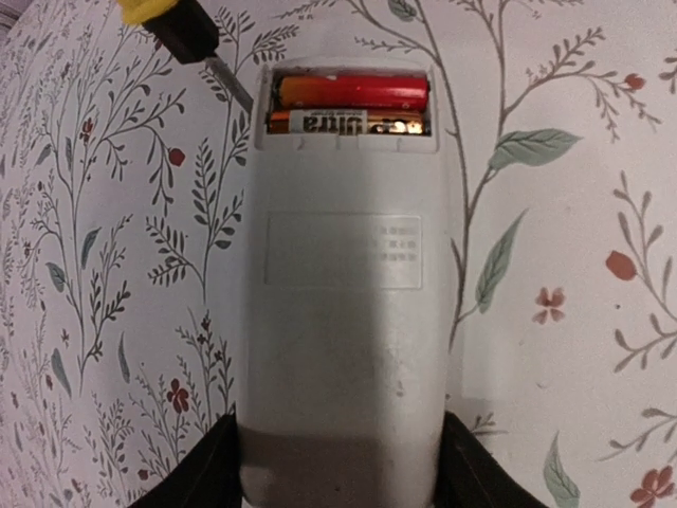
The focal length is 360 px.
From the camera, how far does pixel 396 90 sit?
0.088 metres

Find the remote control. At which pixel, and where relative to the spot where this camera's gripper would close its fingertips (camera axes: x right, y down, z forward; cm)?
(345, 296), offset (0.2, -4.1, -1.1)

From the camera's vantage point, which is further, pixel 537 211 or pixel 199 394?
pixel 199 394

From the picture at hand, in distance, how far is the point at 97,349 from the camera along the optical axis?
0.156 m

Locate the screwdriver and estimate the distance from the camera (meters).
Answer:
[190,36], 0.069 meters

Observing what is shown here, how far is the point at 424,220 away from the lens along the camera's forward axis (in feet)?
0.276

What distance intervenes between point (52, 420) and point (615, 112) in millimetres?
343

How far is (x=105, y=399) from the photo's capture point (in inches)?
6.06

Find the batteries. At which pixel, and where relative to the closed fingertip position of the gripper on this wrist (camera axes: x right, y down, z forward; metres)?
(352, 102), offset (0.004, -0.091, -0.004)

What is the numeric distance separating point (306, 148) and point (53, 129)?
0.232 m

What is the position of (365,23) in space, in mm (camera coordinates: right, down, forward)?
(11, -83, 115)

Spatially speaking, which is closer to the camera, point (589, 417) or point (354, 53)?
point (589, 417)

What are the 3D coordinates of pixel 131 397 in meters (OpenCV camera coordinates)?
(-0.099, 0.071, 0.145)

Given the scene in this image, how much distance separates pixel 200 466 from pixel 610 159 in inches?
5.35

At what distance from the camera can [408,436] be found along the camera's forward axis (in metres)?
0.078

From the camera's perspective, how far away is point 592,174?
87mm

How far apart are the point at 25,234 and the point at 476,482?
30.1cm

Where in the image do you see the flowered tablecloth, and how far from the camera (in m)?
(571,318), 0.087 m

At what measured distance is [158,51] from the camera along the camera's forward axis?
156 mm

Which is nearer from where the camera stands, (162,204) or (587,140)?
(587,140)

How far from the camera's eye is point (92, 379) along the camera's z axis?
158mm
